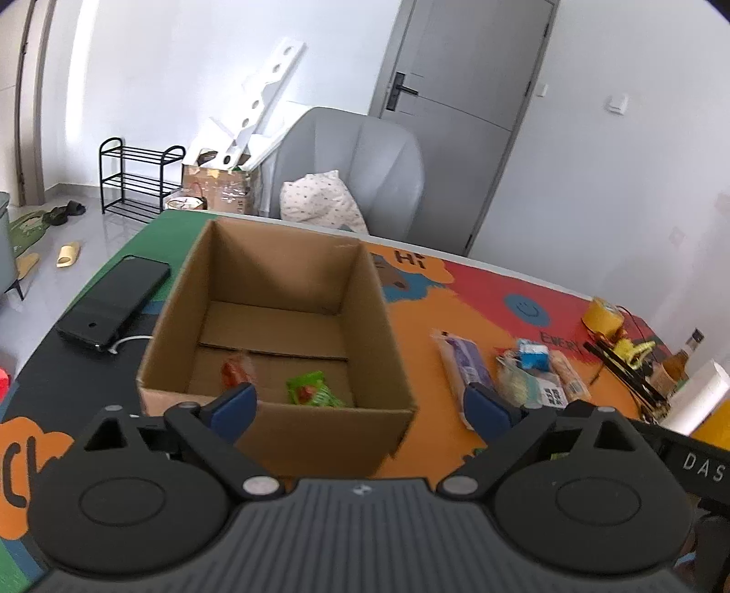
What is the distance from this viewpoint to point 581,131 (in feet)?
3.642

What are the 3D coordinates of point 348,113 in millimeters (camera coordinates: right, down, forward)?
(-40, -642, 1002)

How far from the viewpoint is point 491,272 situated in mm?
607

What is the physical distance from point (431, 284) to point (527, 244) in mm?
1243

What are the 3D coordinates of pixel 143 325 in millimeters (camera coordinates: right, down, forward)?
(-222, 20, 296)

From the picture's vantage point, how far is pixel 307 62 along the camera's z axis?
148.0 centimetres

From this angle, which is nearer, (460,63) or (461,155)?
(460,63)

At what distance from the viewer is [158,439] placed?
80 mm

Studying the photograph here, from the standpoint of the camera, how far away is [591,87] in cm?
100.0

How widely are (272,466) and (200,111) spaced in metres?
2.072

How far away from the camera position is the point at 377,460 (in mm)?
204

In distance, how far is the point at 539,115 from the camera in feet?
4.767

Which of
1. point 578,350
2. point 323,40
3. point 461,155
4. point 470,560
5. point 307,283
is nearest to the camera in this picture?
point 470,560

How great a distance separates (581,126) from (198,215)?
1516 millimetres

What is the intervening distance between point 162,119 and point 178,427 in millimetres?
2251

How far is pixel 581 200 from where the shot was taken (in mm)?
1114

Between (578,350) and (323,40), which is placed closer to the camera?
(578,350)

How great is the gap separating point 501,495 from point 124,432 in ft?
0.296

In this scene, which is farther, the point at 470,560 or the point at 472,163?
the point at 472,163

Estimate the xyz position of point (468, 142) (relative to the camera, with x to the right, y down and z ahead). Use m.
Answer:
(0.631, -0.956, 1.752)

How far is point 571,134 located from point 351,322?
4.959ft

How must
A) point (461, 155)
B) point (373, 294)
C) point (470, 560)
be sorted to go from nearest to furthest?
point (470, 560) < point (373, 294) < point (461, 155)

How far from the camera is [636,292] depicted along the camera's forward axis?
79.7cm
